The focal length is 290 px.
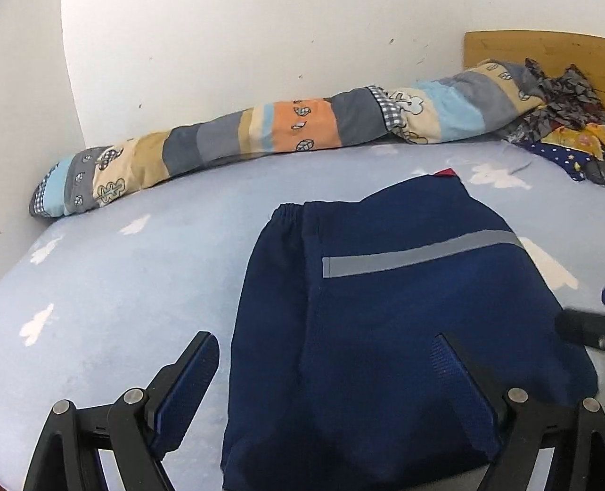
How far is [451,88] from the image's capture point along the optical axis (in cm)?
71.1

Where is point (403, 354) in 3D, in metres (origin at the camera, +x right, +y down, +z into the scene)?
(0.075, 0.082, 0.199)

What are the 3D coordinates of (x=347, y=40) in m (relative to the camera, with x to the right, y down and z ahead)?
(0.177, -0.918, 1.048)

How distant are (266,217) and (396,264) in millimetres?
243

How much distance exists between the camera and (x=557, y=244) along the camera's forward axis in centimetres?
27.5

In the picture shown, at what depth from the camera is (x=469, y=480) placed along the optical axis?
11.2 centimetres

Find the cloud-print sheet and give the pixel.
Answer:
(116,293)

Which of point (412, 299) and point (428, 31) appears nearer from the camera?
point (412, 299)

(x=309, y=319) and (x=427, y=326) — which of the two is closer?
(x=427, y=326)

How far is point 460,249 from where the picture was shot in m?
0.271

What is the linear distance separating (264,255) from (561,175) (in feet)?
2.168

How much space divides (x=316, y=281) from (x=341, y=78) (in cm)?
117.8

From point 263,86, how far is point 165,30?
1.826 ft

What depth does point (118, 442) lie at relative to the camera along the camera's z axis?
4.9 cm

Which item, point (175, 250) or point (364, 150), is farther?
point (364, 150)

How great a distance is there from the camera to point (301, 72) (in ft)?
3.654

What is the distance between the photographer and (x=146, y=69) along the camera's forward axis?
3.247 ft

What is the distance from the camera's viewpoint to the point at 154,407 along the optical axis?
65 millimetres
